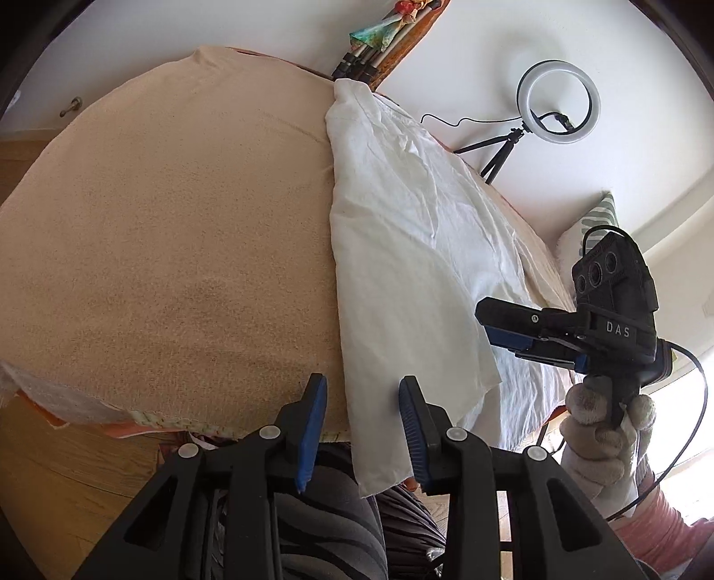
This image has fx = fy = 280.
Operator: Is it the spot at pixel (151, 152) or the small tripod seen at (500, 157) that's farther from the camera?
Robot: The small tripod seen at (500, 157)
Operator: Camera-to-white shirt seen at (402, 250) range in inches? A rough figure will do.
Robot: 8 inches
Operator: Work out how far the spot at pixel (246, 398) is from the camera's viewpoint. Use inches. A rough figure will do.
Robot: 4 inches
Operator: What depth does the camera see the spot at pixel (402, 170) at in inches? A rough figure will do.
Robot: 11 inches
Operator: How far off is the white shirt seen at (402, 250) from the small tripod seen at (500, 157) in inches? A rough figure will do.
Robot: 25 inches
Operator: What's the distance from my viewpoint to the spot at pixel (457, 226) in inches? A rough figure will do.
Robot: 12 inches
